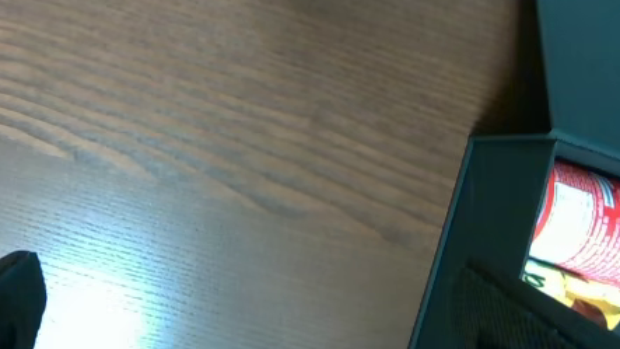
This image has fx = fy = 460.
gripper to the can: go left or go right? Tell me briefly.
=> Looks like right.
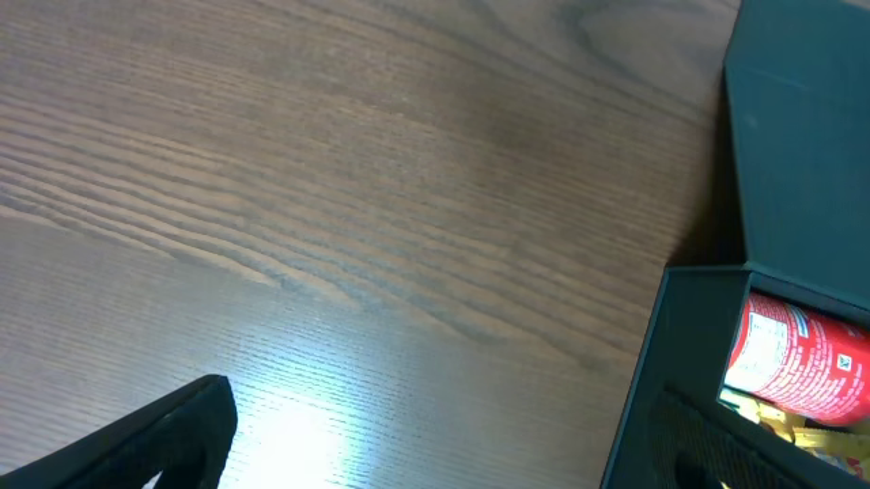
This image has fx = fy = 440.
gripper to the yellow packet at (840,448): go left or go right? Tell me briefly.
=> Looks like right.
